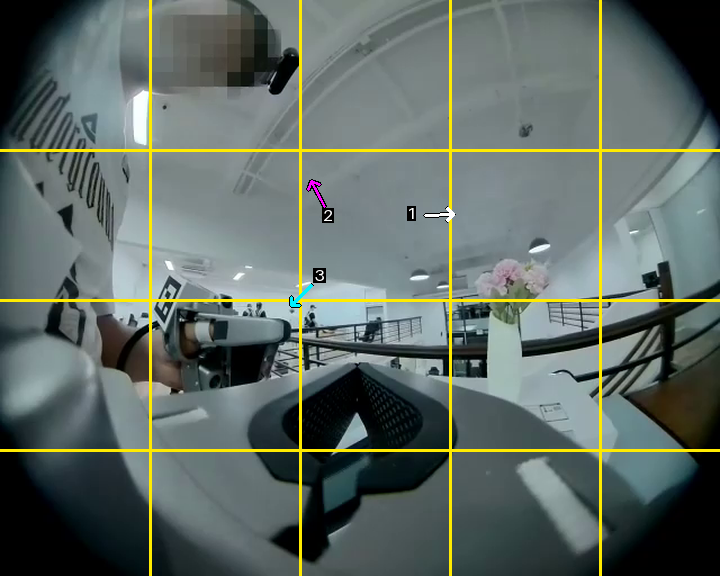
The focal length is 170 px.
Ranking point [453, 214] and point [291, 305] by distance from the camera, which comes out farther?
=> point [291, 305]
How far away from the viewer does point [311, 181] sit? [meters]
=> 2.74 m
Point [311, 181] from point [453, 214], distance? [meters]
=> 3.36 m
